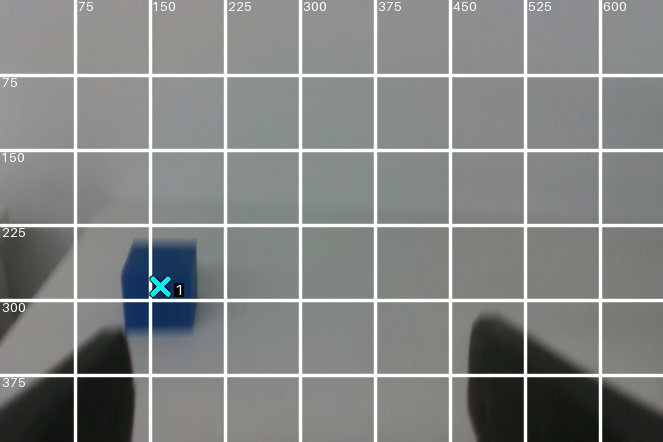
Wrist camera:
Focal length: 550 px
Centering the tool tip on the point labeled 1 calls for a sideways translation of 9.9 centimeters left.
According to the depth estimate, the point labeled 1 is 41.8 centimeters from the camera.
